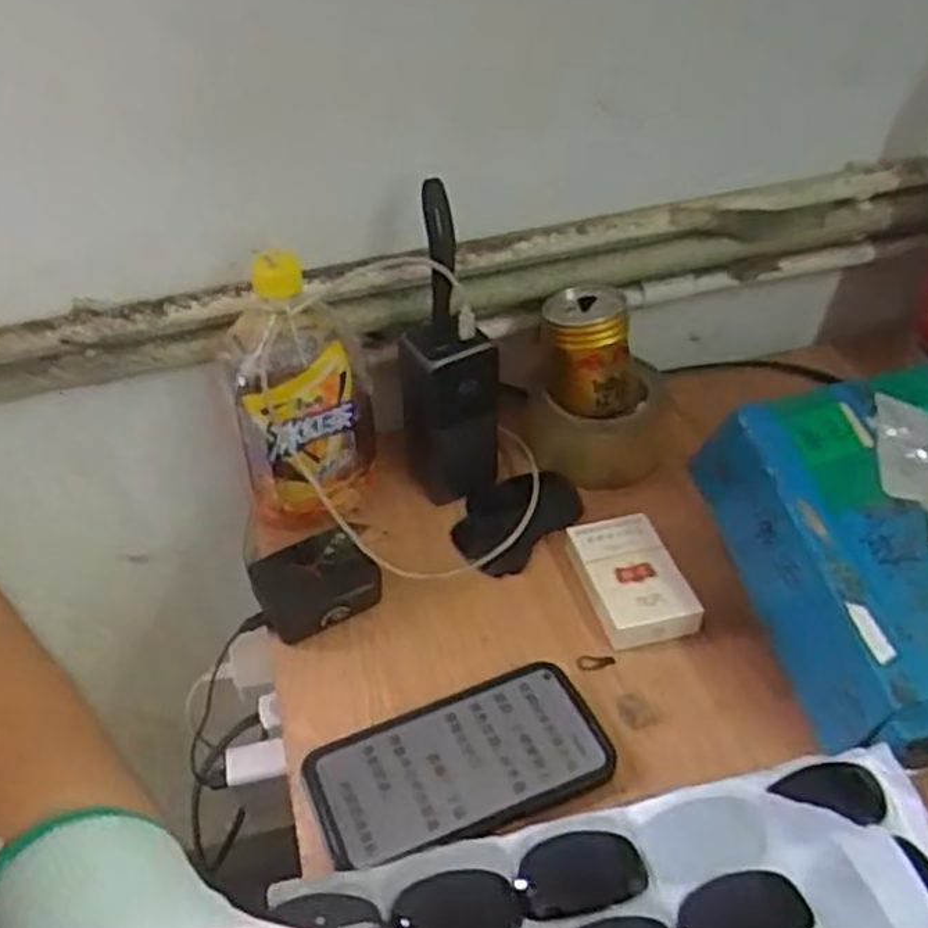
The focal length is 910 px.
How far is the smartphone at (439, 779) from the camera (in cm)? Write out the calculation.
Edges: (318, 825), (595, 716)
True size across the view ≈ 16.6 cm
Size in the image = sqrt((595 - 318)^2 + (825 - 716)^2) = 298 px
Distance from the camera = focal length * true size / size in the image = 910 * 16.6 / 298 = 50.7 cm
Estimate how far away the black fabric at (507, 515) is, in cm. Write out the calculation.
Edges: (465, 559), (560, 476)
True size across the view ≈ 9.0 cm
Size in the image = sqrt((560 - 465)^2 + (559 - 476)^2) = 126 px
Distance from the camera = focal length * true size / size in the image = 910 * 9.0 / 126 = 65.0 cm
